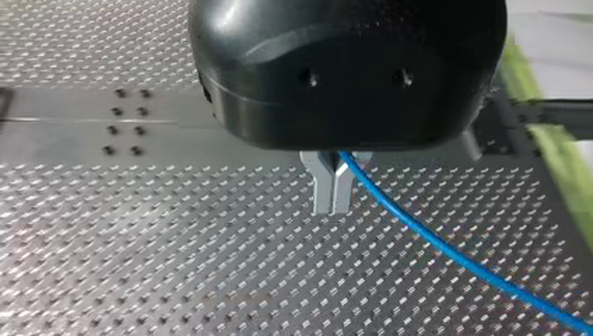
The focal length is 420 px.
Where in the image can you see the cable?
(448, 252)

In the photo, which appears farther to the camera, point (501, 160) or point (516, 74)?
point (516, 74)

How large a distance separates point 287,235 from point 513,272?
24.5 cm

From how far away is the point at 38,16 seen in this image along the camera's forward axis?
60.1cm

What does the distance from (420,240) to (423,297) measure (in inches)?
2.54

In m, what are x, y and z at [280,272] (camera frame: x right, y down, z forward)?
(-0.021, 0.092, 0.431)

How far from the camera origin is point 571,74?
2.127ft

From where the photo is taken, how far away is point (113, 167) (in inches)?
18.92

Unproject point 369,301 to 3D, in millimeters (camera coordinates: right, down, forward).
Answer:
(68, 120, 424)

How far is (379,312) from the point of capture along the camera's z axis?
419 mm

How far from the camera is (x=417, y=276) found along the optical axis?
17.47 inches

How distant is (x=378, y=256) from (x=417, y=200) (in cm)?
9.0

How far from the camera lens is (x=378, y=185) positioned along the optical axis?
50.2 centimetres

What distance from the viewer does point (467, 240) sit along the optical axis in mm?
472

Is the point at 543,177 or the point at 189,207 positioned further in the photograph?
the point at 543,177

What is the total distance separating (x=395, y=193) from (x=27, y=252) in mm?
390

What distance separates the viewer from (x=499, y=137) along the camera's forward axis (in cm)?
55.6

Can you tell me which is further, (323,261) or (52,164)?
(52,164)
